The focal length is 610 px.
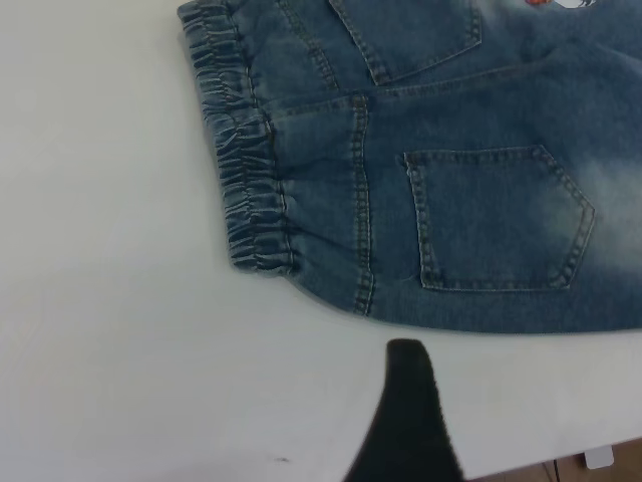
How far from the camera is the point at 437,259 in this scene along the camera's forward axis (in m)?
0.43

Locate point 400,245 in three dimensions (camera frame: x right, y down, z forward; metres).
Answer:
(0.052, -0.002, 0.435)

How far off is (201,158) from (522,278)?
0.25m

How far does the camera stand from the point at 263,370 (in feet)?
1.33

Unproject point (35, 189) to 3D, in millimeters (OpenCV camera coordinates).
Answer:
(-206, -42, 437)

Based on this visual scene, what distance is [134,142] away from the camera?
1.510 ft

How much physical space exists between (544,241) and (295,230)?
7.07 inches

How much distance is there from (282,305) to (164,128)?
166 millimetres

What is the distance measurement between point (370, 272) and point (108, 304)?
17.7 centimetres

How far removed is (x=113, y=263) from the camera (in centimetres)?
42.2

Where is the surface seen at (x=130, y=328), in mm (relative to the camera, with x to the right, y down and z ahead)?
(-129, 53, 406)

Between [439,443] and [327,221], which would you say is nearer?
[439,443]

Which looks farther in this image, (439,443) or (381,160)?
(381,160)

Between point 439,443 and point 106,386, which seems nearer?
point 439,443

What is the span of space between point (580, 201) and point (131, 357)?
1.092ft

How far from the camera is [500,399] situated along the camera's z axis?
0.41 meters

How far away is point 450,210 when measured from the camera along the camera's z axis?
1.467ft

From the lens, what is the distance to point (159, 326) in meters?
0.41

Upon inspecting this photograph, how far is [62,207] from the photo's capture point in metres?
0.43

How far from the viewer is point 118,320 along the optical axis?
407mm

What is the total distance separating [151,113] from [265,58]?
97 mm
